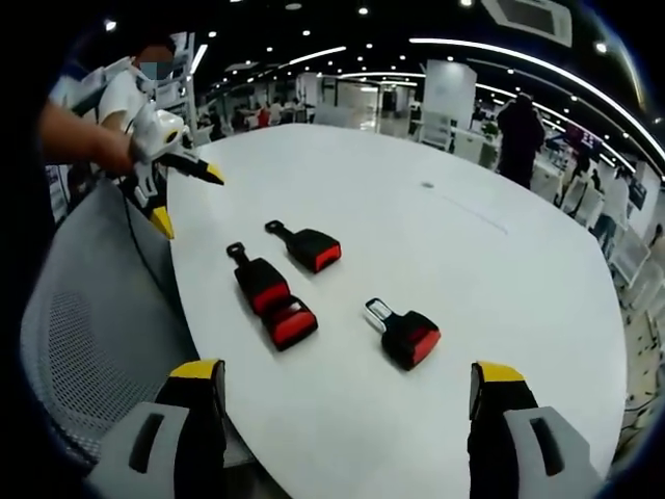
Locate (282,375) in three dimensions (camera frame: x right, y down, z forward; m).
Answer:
(-0.057, 0.119, 0.192)

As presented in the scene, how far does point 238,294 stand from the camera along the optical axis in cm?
26.7

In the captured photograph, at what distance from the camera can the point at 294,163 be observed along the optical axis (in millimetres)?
681

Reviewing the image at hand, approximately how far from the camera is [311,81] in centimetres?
429.8

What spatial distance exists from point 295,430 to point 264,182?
0.57 meters

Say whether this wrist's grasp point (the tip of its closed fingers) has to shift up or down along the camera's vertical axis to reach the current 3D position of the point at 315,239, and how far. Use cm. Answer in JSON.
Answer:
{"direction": "up", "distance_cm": 8.6}

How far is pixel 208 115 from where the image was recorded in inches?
156.34

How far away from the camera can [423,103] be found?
384.0 cm

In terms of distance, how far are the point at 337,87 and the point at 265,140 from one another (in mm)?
4613

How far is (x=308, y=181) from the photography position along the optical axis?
55.4 centimetres

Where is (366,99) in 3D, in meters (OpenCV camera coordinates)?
(0.636, -3.698, 4.190)

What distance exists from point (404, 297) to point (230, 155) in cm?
98.4

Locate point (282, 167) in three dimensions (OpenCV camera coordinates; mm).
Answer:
(-182, -284, 647)

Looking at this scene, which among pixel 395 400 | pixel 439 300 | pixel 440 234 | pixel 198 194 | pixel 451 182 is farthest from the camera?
pixel 451 182

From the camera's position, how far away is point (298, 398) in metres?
0.17

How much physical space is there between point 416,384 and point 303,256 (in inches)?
8.26

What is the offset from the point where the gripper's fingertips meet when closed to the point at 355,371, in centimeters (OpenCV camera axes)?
(1.3, 5.3, 7.3)

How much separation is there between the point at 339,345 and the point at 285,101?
6.15 metres

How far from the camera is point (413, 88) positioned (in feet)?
12.44

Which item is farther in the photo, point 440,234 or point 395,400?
point 440,234

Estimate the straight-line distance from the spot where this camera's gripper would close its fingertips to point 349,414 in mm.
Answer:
92

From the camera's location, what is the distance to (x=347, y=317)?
0.814 ft

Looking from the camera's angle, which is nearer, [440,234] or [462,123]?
[440,234]

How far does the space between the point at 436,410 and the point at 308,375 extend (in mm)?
134

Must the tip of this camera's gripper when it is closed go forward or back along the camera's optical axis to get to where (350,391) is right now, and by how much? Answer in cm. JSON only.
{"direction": "forward", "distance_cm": 5.7}

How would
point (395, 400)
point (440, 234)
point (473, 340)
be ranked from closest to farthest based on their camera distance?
point (395, 400) < point (473, 340) < point (440, 234)

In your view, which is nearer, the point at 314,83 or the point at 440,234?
the point at 440,234
